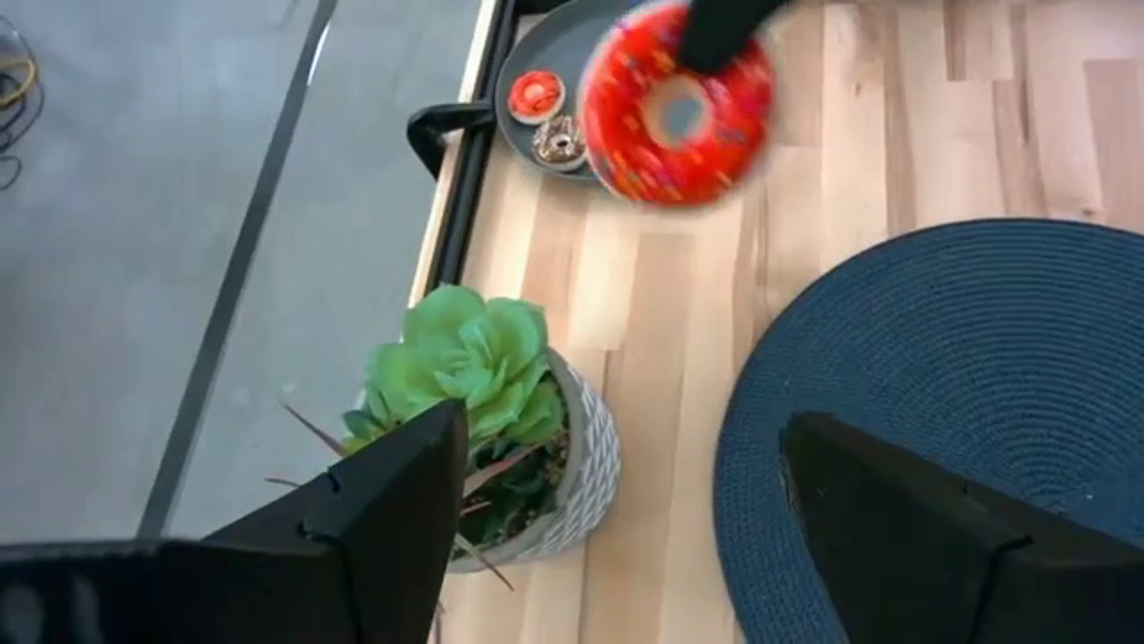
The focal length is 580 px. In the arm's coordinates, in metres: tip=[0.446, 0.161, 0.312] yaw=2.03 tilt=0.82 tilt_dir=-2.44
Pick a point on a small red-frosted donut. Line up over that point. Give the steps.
Small red-frosted donut: pixel (669, 172)
Spot straight below the gripper: (711, 550)
Error right in the picture ≈ 0.010 m, after correcting for the viewing angle (in raw pixels, the point is left of the landing spot)
Error up in the picture ≈ 0.062 m
Picture right, in the arm's axes = (cos(yaw), sin(yaw)) = (cos(2.03), sin(2.03)) = (-0.443, 0.896)
Picture up, in the arm's axes = (-sin(yaw), cos(yaw)) = (-0.896, -0.443)
Move = error right · picture right + error up · picture up = 0.010 · (-0.443, 0.896) + 0.062 · (-0.896, -0.443) = (-0.060, -0.019) m
Goal = tip + move = (0.446, 0.161) + (-0.060, -0.019) = (0.386, 0.142) m
Distance to move = √((-0.060)² + (-0.019)²) = 0.063 m
Already lined up (within 0.02 m)? 0.063 ≥ 0.02, so no
